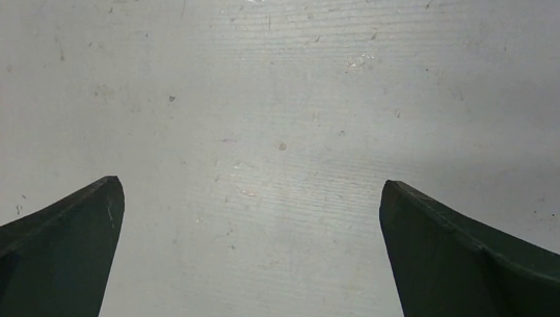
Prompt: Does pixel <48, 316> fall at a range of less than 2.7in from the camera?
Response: no

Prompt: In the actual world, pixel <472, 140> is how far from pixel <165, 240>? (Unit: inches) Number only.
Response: 9.5

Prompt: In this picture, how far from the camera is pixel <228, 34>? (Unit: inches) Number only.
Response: 12.5

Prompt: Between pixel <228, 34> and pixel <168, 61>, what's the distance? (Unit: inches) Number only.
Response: 2.1

